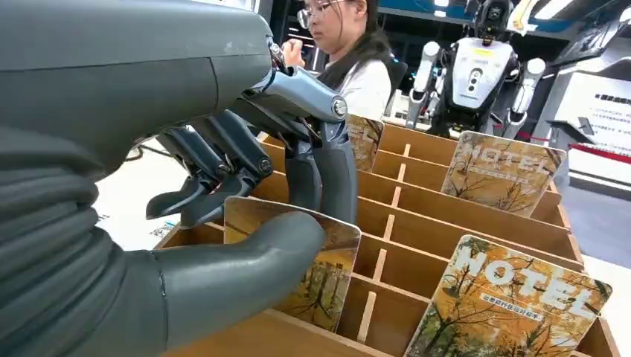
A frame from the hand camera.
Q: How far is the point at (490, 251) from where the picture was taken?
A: 3.6in
